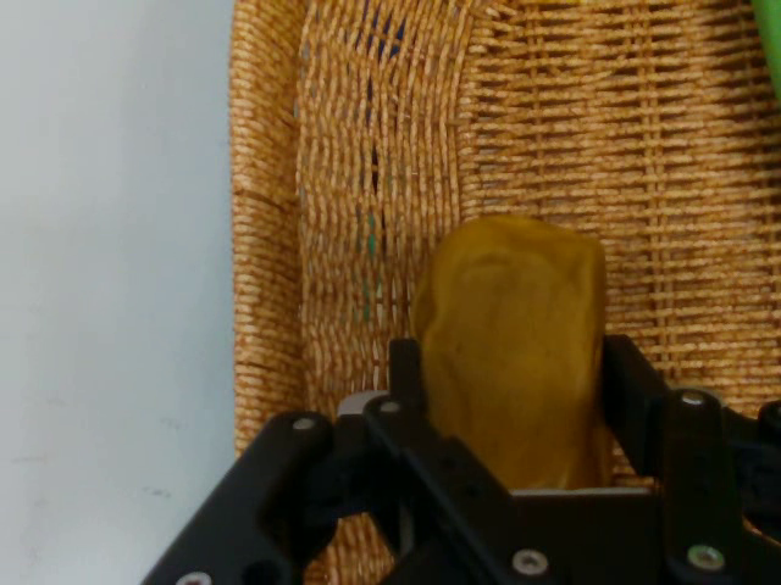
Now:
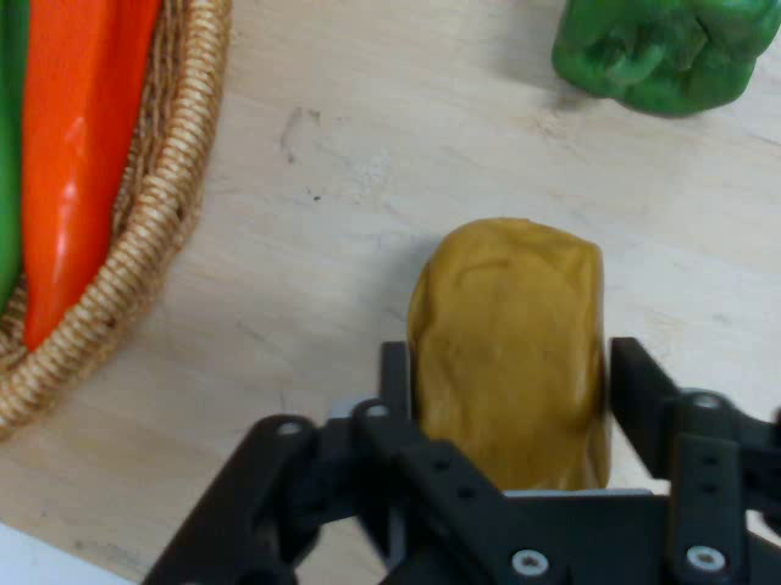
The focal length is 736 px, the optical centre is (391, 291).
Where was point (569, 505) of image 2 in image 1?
on the gripper
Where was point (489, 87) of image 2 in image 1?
out of view
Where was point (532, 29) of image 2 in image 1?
out of view
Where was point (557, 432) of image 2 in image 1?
moved
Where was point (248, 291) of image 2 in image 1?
out of view
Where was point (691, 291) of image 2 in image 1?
out of view
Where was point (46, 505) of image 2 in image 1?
out of view
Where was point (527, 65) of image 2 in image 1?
out of view
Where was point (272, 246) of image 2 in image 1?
out of view
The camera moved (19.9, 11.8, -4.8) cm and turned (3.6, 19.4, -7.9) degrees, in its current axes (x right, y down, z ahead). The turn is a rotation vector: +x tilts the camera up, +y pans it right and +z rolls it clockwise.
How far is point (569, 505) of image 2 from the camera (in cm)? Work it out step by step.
Same point in image 1: it moves with the camera, so can't triangulate
Estimated depth ≈ 11.6 cm
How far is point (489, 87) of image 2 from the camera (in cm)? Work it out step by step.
Same point in image 1: out of view, so can't triangulate
Estimated depth ≈ 27.1 cm
